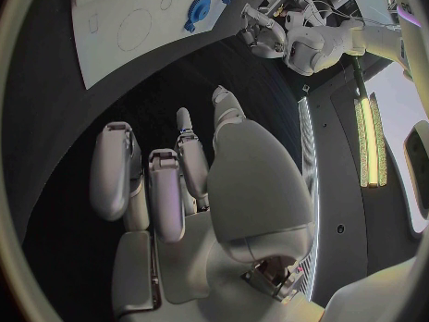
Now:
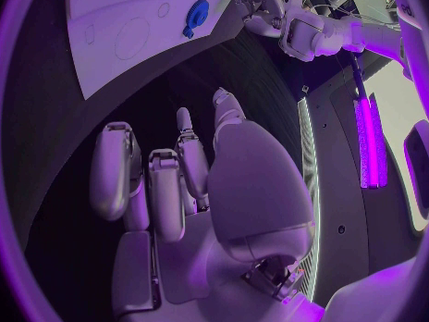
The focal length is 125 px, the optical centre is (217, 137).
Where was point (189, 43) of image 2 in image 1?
[190, 38]
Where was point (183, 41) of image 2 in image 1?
[185, 35]
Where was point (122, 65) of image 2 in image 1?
[124, 56]
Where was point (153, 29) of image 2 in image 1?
[156, 21]
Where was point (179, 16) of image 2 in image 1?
[181, 9]
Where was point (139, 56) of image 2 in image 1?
[141, 48]
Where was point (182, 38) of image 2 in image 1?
[184, 32]
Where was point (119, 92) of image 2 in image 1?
[121, 84]
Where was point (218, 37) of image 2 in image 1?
[219, 33]
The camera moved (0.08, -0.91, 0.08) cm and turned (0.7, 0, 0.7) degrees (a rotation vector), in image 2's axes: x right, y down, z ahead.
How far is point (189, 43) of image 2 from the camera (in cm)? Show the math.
Same point in image 1: (190, 38)
Lens distortion: too large to triangulate
Estimated depth ≈ 34.3 cm
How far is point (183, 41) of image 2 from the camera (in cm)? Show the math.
Same point in image 1: (185, 35)
Lens distortion: too large to triangulate
Estimated depth ≈ 28.3 cm
